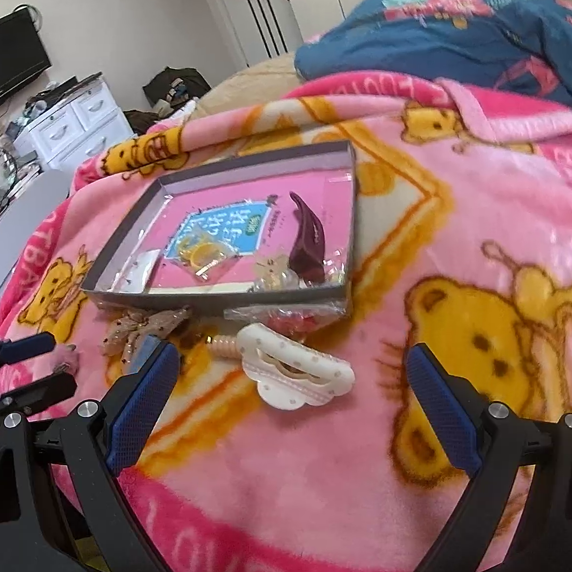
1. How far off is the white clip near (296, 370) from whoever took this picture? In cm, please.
17.9 cm
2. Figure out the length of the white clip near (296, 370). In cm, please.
6.6 cm
